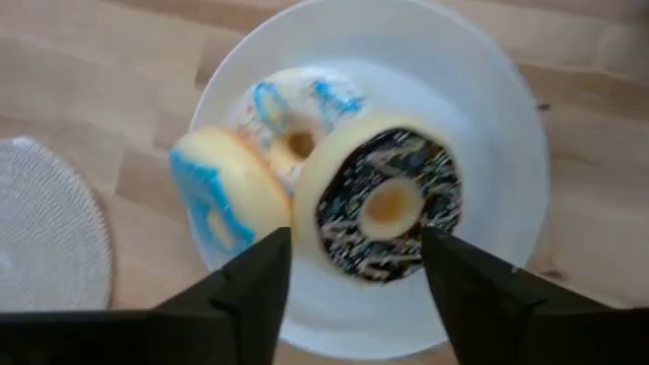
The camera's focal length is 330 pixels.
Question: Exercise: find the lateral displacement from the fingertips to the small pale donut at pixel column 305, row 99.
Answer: 0.9 inches to the left.

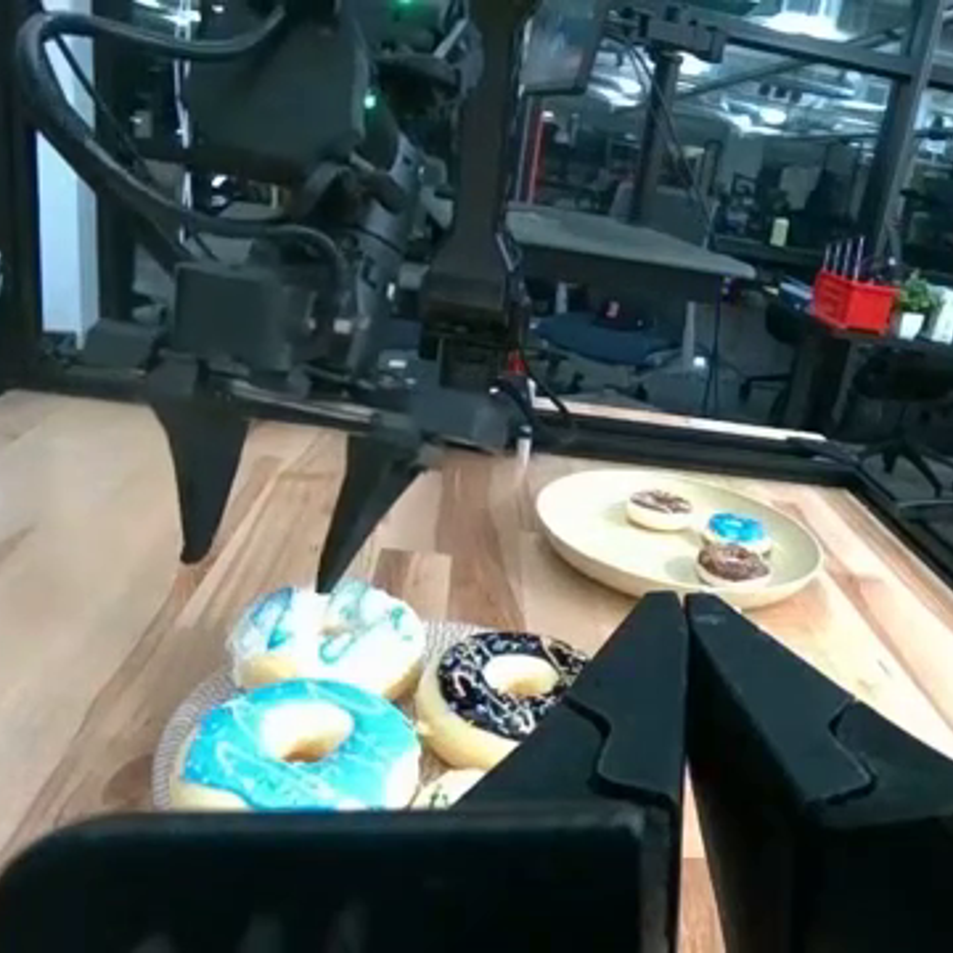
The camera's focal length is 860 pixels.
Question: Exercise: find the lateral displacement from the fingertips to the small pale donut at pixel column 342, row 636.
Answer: 4.9 inches to the left.

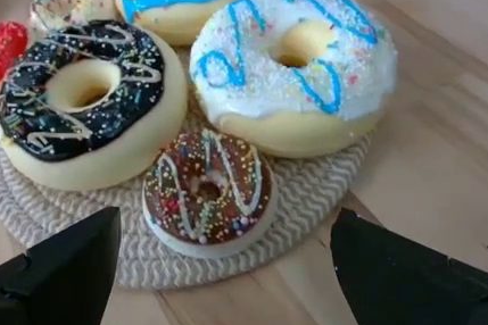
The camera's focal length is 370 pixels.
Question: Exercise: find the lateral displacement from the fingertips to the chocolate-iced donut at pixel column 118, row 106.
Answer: 1.6 inches to the left.

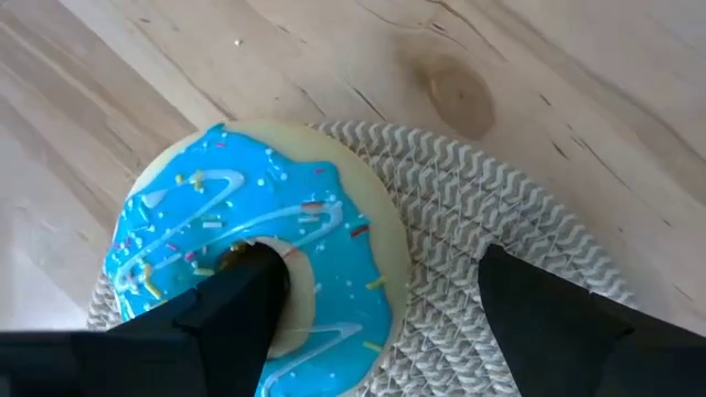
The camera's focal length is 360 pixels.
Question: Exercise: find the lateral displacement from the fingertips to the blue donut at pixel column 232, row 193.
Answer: 1.5 inches to the left.

